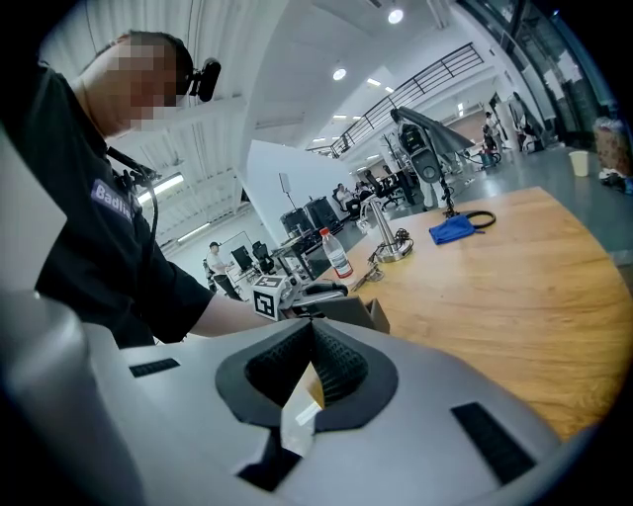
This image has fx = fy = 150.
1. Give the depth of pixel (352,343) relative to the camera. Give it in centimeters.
7.2 cm
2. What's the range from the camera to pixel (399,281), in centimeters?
42.3 cm
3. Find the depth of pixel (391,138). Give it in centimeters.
258.3 cm
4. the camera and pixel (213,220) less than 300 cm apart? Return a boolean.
false
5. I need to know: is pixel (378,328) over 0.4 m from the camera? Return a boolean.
false
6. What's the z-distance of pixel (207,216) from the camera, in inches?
144.6 in
